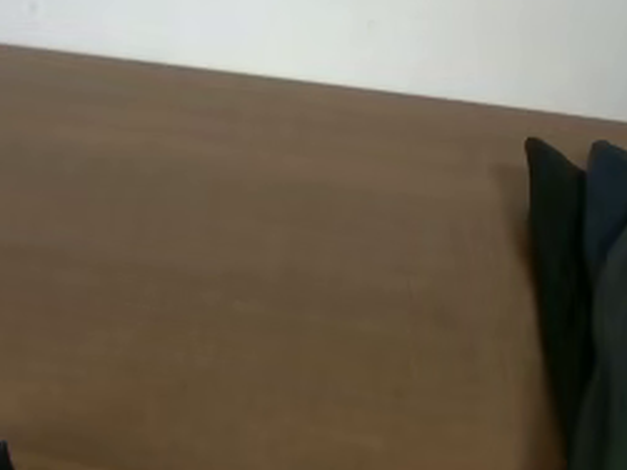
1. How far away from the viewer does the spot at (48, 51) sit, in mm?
Approx. 665mm.
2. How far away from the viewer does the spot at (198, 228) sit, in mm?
Approx. 458mm.
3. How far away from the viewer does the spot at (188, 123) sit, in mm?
Approx. 567mm.
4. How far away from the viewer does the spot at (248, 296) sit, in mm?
Approx. 409mm.
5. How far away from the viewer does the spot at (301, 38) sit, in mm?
Approx. 620mm.
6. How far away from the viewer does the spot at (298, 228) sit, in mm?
Approx. 462mm.
